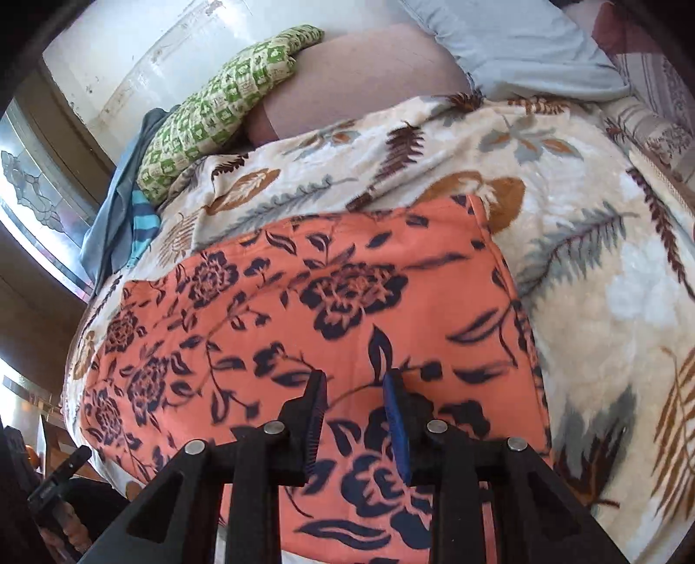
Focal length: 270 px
- Check if the spot at column 202, row 118 is closer to camera than the spot at column 193, row 453.
- no
- does the camera sit more than 0.23 meters from the spot at column 283, row 180
- yes
- closer one? the spot at column 281, row 178 / the spot at column 245, row 254
Answer in a sentence.
- Pretty sure it's the spot at column 245, row 254.
- Taking depth into account, what's the distance between the spot at column 203, row 419 and the spot at column 538, row 208? Answer in a sentence.
- They're about 0.330 meters apart.
- Report the depth value at the spot at column 203, row 419. Answer in a sentence.
- That's 0.150 meters.
- Give the depth of the spot at column 538, row 208 relative to the camera. Answer in a sentence.
- The spot at column 538, row 208 sits about 0.196 meters away.
